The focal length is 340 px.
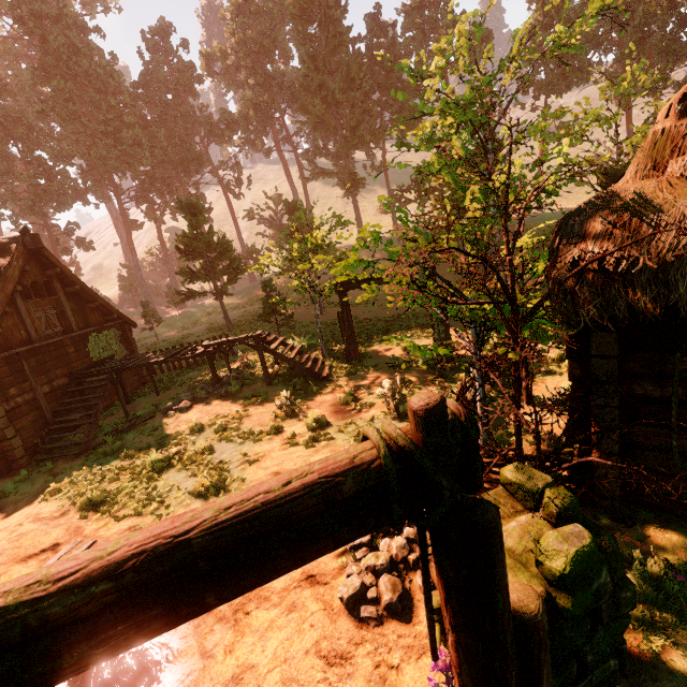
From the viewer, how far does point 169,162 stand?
36.9m

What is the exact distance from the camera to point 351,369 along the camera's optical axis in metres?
13.7

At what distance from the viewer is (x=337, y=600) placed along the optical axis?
470cm

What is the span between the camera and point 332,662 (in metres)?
4.00

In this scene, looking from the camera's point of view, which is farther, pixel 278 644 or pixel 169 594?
pixel 278 644

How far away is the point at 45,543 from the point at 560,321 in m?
10.4

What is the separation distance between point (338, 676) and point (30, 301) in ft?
54.2

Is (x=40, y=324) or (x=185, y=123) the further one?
(x=185, y=123)

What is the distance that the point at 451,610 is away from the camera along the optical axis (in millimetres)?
1742

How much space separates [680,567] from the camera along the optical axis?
13.8 ft

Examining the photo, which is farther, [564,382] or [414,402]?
[564,382]

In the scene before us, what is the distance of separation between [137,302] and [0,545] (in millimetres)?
47975

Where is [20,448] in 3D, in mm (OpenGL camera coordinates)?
(-10755, -3490, -11453)

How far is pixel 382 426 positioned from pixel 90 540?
8.10 metres

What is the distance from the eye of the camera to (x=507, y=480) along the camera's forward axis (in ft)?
11.5

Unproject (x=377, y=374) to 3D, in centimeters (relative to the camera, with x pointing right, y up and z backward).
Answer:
(128, -116, -1305)

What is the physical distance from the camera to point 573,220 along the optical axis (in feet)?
15.1

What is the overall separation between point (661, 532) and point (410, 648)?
148 inches

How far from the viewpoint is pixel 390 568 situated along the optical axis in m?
4.82

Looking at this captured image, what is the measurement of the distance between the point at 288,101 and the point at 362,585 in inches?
1881

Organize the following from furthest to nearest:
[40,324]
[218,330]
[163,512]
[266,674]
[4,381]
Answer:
[218,330]
[40,324]
[4,381]
[163,512]
[266,674]

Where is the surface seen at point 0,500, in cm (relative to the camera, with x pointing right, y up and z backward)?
(-952, -437, -954)

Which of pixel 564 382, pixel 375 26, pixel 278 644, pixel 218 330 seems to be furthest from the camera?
pixel 375 26
